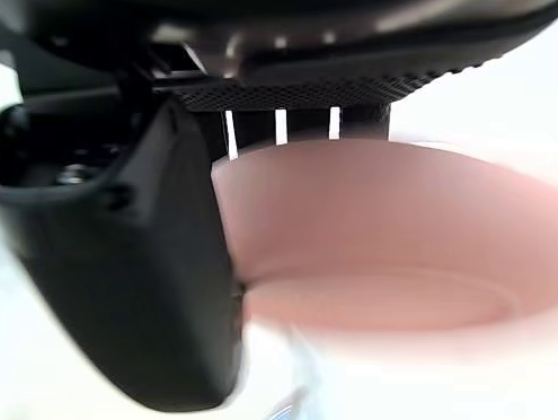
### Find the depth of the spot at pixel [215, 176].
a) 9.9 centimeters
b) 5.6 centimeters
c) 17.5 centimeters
a) 9.9 centimeters

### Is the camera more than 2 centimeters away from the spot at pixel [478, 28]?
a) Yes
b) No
a) Yes

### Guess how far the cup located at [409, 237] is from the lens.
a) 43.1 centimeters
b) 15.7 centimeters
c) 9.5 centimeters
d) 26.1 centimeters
c) 9.5 centimeters

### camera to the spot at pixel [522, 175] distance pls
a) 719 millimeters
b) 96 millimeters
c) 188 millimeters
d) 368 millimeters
b) 96 millimeters

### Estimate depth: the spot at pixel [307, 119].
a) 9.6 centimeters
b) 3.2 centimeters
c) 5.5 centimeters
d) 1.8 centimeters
a) 9.6 centimeters

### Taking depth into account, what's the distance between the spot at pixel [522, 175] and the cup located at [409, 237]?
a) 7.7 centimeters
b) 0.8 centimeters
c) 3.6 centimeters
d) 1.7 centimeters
c) 3.6 centimeters

